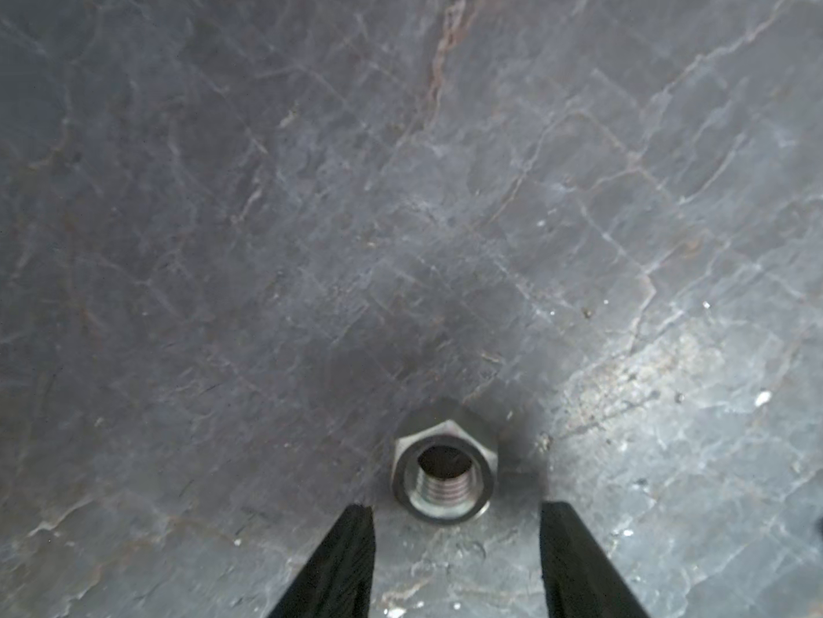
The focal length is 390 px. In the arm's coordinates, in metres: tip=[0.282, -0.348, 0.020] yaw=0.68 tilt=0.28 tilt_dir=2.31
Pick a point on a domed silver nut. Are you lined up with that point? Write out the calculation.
Domed silver nut: pixel (446, 446)
Where the gripper would land: (449, 521)
Offset right in the image ≈ 0.000 m
Offset up in the image ≈ 0.019 m
Image right, in the arm's axes = (cos(yaw), sin(yaw)) = (cos(0.68), sin(0.68)) = (0.778, 0.629)
Image up, in the arm's axes = (-sin(yaw), cos(yaw)) = (-0.629, 0.778)
Move = offset right × image right + offset up × image up = 0.000 × (0.778, 0.629) + 0.019 × (-0.629, 0.778) = (-0.012, 0.015) m
New position = tip + move = (0.282, -0.348) + (-0.012, 0.015) = (0.270, -0.333) m
Distance to move = √((-0.012)² + 0.015²) = 0.019 m
Lined up (within 0.02 m)? 0.019 < 0.02, so yes
